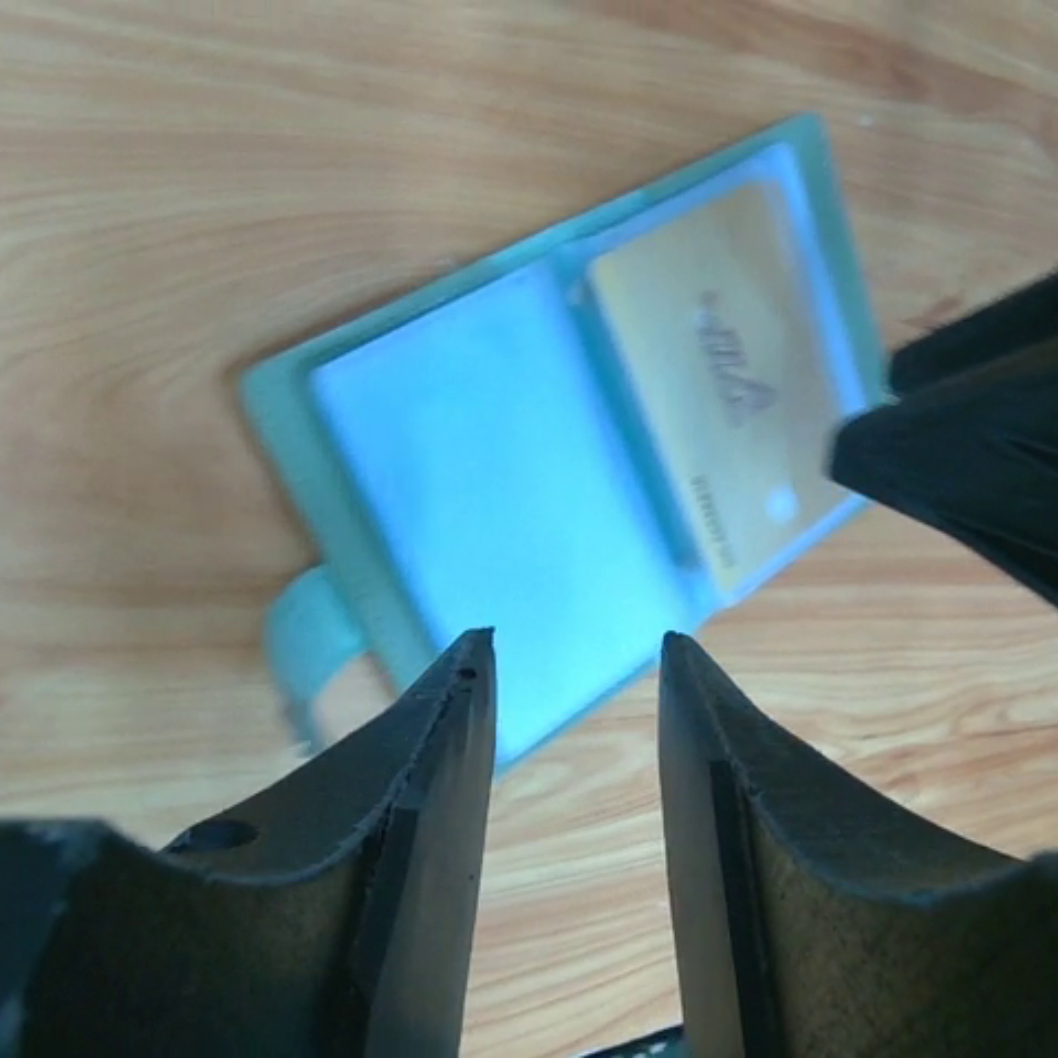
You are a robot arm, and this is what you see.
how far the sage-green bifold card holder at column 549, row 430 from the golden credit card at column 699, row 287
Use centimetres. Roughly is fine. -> approximately 5 cm
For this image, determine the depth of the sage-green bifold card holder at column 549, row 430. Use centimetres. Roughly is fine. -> approximately 21 cm
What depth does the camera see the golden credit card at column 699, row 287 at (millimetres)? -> approximately 221 mm
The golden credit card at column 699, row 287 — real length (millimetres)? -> approximately 85 mm
